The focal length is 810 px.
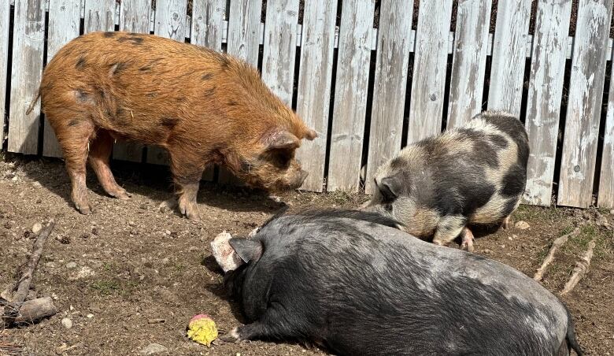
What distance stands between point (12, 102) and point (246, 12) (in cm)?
208

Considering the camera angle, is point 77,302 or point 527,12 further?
point 527,12

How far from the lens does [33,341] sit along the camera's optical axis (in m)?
4.25

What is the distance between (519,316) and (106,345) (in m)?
2.11

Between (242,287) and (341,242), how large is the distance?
67 cm

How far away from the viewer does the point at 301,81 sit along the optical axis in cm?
649

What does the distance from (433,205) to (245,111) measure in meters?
1.53

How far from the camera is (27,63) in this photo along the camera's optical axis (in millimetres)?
6590

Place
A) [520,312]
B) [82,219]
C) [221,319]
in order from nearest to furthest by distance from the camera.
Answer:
[520,312]
[221,319]
[82,219]

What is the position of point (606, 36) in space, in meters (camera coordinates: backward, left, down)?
(-6.26, -2.31, -1.09)

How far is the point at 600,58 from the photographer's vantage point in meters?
6.29

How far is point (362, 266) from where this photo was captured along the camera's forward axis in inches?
167

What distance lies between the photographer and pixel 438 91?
6441mm

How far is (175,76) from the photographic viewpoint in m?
5.93

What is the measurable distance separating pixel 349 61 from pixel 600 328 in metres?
2.79

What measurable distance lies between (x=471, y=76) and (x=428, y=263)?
2.63m

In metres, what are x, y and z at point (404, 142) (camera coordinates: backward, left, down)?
(-6.67, -0.80, -0.29)

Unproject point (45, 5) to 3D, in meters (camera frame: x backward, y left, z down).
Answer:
(-6.52, 2.10, -1.39)

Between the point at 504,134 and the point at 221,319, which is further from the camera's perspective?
the point at 504,134

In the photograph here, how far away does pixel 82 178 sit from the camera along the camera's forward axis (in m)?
6.10

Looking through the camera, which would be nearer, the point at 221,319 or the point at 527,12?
the point at 221,319

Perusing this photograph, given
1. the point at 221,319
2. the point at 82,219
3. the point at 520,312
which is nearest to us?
the point at 520,312

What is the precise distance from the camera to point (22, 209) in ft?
19.5
